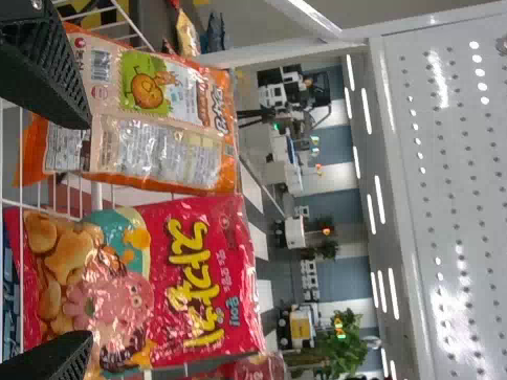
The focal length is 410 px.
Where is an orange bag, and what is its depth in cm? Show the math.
Location: (162, 133)
Edge pixels: (128, 184), (135, 50)
Size in the image = √((135 - 128)² + (184 - 50)²) = 134 px
True size ≈ 13.4 cm
Distance from the camera = focal length × true size / size in the image = 410 × 13.4 / 134 = 41.0 cm
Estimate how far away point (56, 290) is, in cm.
35.8
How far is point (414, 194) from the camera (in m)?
0.431
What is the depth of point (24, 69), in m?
0.114
